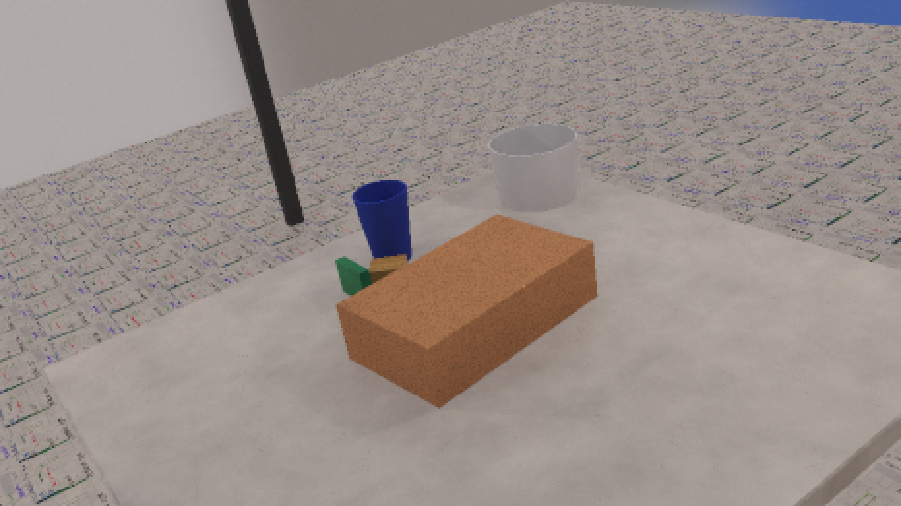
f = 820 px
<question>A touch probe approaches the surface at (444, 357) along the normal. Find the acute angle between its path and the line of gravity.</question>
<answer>About 90 degrees.</answer>
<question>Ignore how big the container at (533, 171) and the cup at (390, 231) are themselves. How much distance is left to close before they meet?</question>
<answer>About 0.150 meters.</answer>
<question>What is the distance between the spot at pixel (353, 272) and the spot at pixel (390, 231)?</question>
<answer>About 0.090 meters.</answer>
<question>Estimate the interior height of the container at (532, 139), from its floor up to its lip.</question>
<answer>About 0.084 meters.</answer>
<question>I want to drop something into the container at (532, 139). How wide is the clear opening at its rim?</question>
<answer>About 0.120 meters.</answer>
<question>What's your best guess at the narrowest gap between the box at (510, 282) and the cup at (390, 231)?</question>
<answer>About 0.110 meters.</answer>
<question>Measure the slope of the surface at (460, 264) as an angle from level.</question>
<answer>About 0 degrees.</answer>
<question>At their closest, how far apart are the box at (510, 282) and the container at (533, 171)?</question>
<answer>About 0.144 meters.</answer>
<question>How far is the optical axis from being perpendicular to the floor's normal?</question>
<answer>About 27 degrees.</answer>
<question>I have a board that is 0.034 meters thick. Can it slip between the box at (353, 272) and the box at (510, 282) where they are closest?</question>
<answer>Yes.</answer>
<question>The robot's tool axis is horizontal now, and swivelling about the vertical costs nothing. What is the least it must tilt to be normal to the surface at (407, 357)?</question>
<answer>About 0 degrees.</answer>
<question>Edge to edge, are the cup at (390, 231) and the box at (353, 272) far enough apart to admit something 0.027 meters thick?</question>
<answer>Yes.</answer>
